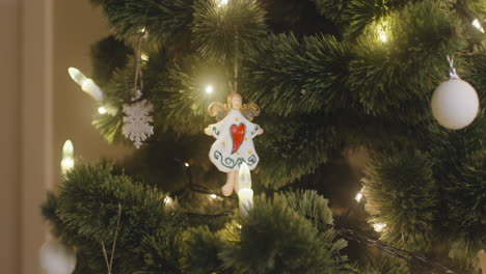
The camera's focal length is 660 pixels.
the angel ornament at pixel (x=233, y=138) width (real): 6.3 cm
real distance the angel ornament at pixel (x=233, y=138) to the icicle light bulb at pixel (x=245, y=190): 11.1 cm
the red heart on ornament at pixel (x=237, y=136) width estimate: 1.4 cm
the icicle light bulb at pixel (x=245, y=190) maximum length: 5.0 cm
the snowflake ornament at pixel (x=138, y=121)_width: 3.3 cm
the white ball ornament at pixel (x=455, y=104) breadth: 4.9 cm
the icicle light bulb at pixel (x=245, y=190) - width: 1.3 cm
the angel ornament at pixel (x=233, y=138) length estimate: 11.1 cm
